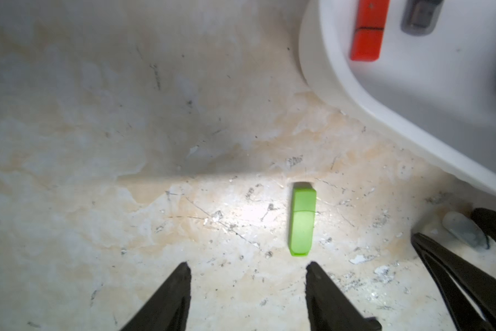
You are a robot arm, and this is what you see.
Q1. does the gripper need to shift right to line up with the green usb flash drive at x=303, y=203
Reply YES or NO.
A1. YES.

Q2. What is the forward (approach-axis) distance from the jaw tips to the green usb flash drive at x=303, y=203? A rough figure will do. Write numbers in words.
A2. Six centimetres.

